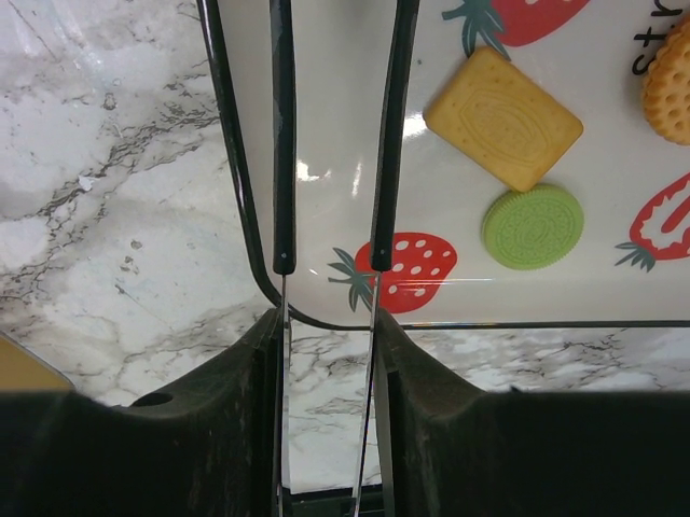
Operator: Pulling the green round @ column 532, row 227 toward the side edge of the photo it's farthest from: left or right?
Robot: left
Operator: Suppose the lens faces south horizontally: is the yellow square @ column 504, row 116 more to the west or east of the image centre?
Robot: west
